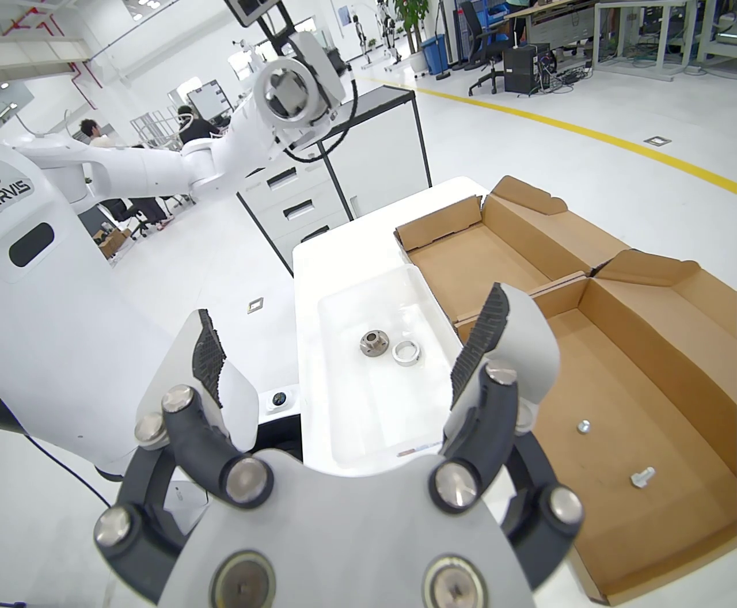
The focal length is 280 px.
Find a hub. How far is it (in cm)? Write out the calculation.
Location: (373, 343)
Edges: (360, 347), (388, 339)
Apparent size = √((388 − 360)² + (347 − 339)²) = 29 px
Real size ≈ 5.5 cm
Depth = focal length × real size ÷ apparent size = 280 × 5.5 ÷ 29 = 53.1 cm
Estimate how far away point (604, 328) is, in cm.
38.8
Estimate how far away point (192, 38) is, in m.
4.68
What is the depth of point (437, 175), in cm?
234.5
